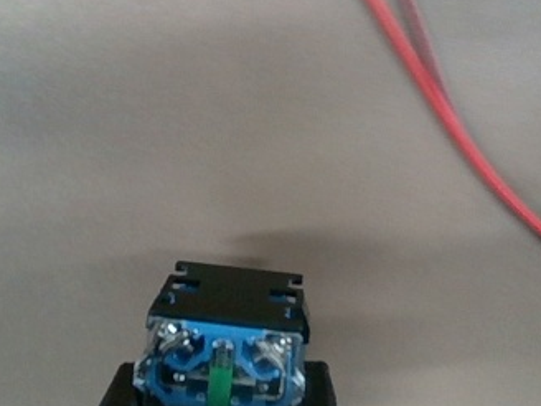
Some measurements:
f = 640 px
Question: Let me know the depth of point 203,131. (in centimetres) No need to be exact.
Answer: 17 cm

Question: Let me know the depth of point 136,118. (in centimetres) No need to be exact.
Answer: 17 cm

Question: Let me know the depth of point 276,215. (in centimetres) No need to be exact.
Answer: 18 cm

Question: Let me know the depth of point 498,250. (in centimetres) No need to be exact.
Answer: 18 cm

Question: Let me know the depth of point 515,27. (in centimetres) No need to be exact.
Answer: 16 cm

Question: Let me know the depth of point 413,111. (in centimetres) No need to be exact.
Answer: 16 cm

